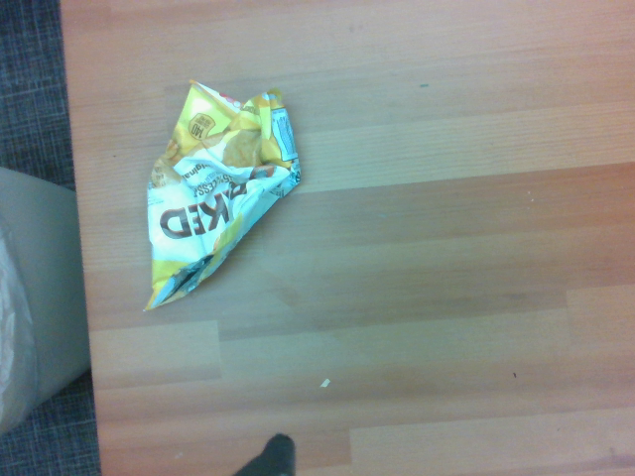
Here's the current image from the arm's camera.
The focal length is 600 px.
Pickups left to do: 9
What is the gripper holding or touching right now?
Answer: Nothing.
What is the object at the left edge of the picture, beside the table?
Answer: It is a pale bin-like container with what looks like a plastic liner.
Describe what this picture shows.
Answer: A crumpled yellow and white snack bag lies on a striped wooden tabletop, with part of a pale bin on the left and a dark gripper tip at the bottom.
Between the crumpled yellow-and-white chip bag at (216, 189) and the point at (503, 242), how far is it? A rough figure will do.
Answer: Roughly 21 cm
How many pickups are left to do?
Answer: There are 9 pickups left to do.
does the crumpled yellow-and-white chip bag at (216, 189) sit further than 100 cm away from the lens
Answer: No
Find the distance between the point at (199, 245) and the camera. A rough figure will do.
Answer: Roughly 42 cm
